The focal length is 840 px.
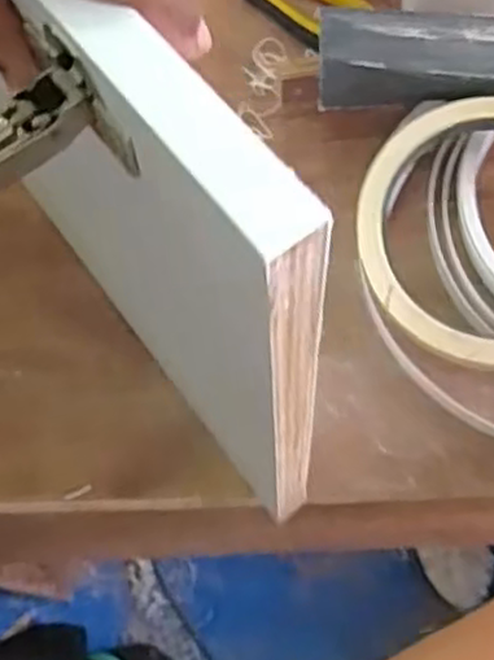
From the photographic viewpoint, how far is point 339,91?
57.0 centimetres

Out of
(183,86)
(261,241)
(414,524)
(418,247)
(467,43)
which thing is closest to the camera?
(261,241)

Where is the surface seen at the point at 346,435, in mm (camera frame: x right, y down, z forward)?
(65, 66, 550)

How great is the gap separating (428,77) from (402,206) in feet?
0.343

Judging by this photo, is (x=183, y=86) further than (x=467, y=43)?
No

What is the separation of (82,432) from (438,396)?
0.764 ft

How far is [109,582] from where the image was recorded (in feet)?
4.260

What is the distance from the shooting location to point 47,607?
128.7 cm

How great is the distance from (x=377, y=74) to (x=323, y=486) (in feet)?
0.899

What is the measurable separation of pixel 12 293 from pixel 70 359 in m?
0.067

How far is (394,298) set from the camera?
542mm

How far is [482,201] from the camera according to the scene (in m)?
0.612

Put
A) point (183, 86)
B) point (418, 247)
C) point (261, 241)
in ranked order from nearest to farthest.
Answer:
point (261, 241)
point (183, 86)
point (418, 247)

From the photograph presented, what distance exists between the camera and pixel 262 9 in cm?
66.6

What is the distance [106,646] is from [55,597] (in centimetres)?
9.8

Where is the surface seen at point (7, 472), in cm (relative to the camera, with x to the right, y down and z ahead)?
(-14.8, 8.6, 56.4)

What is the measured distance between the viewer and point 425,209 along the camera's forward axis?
605 mm

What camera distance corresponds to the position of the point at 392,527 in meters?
0.684

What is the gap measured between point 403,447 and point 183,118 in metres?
0.367

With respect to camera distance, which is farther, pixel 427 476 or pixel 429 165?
pixel 429 165

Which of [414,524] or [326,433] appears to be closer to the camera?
[326,433]

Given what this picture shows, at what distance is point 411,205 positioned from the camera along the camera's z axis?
60.9cm

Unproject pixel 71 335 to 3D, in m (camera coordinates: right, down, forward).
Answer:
(-0.119, 0.002, 0.600)
